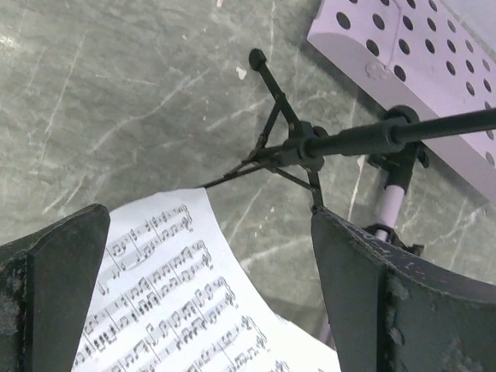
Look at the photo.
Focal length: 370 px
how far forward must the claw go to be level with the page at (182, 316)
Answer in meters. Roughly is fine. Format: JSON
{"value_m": 0.02}
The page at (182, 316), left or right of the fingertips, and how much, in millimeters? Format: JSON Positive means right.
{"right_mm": -29}
